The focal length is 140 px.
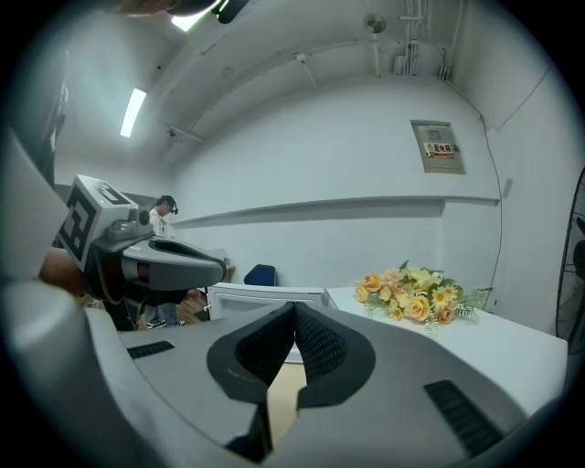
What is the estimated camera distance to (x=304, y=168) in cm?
127.4

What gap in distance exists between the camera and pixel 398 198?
0.989 meters

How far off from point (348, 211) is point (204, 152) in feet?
8.972

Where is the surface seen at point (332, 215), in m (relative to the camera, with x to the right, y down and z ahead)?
(0.374, -0.187, 1.296)

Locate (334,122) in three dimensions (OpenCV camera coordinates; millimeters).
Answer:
(410, -1141, 1137)

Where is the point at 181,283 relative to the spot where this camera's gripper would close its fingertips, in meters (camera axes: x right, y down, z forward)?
(-0.097, -0.007, -0.004)

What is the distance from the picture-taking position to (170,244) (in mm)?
134

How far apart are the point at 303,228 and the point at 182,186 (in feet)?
9.823

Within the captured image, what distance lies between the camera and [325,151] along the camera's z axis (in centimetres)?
118.1

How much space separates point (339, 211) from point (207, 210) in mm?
1984

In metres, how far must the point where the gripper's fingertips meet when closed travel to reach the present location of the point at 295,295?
0.261

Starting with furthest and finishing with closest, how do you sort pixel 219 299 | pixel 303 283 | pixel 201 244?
pixel 201 244
pixel 303 283
pixel 219 299

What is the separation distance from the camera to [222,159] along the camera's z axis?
6.031ft

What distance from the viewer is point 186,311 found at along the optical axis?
1618 mm

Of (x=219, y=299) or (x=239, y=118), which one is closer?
(x=219, y=299)

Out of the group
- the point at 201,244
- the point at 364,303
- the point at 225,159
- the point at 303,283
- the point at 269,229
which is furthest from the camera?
the point at 201,244

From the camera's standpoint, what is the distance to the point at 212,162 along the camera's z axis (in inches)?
77.12

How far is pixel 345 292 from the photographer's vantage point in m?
0.325

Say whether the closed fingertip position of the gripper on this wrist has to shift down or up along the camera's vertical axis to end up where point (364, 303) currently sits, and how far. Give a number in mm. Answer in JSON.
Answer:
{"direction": "down", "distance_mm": 91}

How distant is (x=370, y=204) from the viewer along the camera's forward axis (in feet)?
3.753

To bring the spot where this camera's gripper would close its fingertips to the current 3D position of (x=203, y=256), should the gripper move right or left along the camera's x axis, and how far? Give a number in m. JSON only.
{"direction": "left", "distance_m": 0.095}

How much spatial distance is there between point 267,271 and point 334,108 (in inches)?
76.33

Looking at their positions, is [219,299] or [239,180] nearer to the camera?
[219,299]

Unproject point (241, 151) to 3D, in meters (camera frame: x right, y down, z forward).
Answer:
(-0.710, -1.143, 1.654)

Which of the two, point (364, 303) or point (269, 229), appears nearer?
point (364, 303)

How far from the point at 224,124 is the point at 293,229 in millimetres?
2298

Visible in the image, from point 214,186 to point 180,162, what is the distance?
2.056 metres
